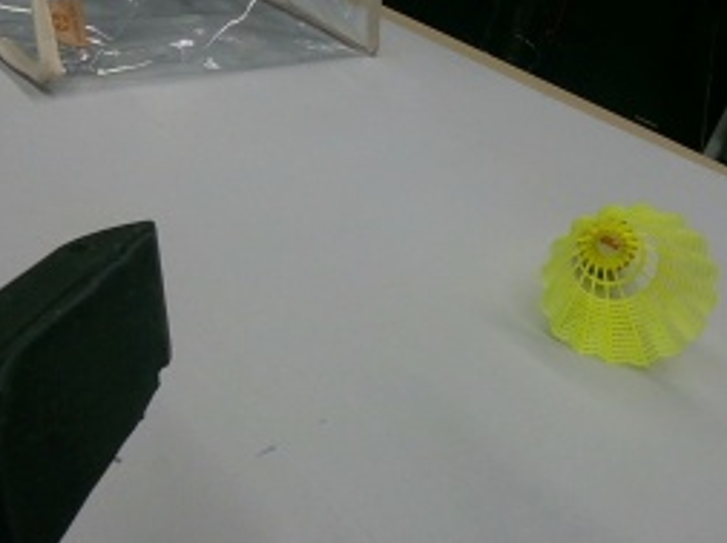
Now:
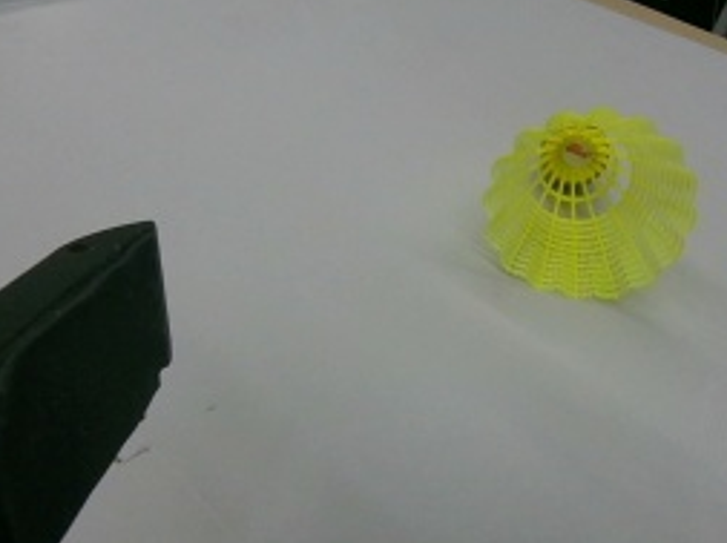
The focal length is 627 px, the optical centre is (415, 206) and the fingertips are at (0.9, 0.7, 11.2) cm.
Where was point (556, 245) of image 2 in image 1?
[593, 319]
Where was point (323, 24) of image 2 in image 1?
[383, 122]
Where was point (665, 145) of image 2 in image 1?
[690, 238]
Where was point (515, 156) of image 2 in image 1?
[567, 239]
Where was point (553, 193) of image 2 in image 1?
[589, 277]
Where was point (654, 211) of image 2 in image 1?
[678, 294]
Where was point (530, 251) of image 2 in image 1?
[573, 321]
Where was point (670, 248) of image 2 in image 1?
[693, 325]
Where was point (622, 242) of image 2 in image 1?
[650, 320]
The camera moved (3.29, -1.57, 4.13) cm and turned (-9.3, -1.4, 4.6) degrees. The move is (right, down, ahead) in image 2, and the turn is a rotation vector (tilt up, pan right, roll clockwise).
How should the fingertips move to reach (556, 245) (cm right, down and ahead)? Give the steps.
Match in image 1: (593, 319)
Lens distortion: small
Corrected for the turn = (593, 319) rotated by (9.3, 1.4, -4.6) degrees = (611, 202)
Disparity in x = 611 - 556 = 55 px
Pixels from centre = 611 - 415 = 196 px
Depth = (focal length × move right - pixels from centre × move ahead) / disparity = (627 × 3.29 - 196 × 4.13) / 55 = (2062.83 - 809.48) / 55 = 1253.35 / 55 = 22.8 cm
Right of the camera = (x - centre x) × depth / focal length = (556 - 415) × 22.8 / 627 = 5.1 cm
Down from the camera = (y - centre y) × depth / focal length = (245 - 206) × 22.8 / 627 = 1.4 cm
From the fingertips = (right, down, depth) - fingertips = (5.1, 1.4, 22.8) - (0.9, 0.7, 11.2) = (4.2, 0.7, 11.6) cm
If I closed now, would that point be between the fingertips? no
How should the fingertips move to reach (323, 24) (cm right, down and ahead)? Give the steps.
Match in image 1: (383, 122)
Lens distortion: small
Corrected for the turn = (383, 122) rotated by (9.3, 1.4, -4.6) degrees = (386, 18)
Disparity in x = 386 - 323 = 63 px
Pixels from centre = 386 - 415 = -29 px
Depth = (focal length × move right - pixels from centre × move ahead) / disparity = (627 × 3.29 - (-29) × 4.13) / 63 = (2062.83 - (-119.77)) / 63 = 2182.6 / 63 = 34.6 cm
Right of the camera = (x - centre x) × depth / focal length = (323 - 415) × 34.6 / 627 = -5.1 cm
Down from the camera = (y - centre y) × depth / focal length = (24 - 206) × 34.6 / 627 = -10.0 cm
From the fingertips = (right, down, depth) - fingertips = (-5.1, -10.0, 34.6) - (0.9, 0.7, 11.2) = (-6.0, -10.7, 23.4) cm
If I closed now, would that point be between the fingertips? no
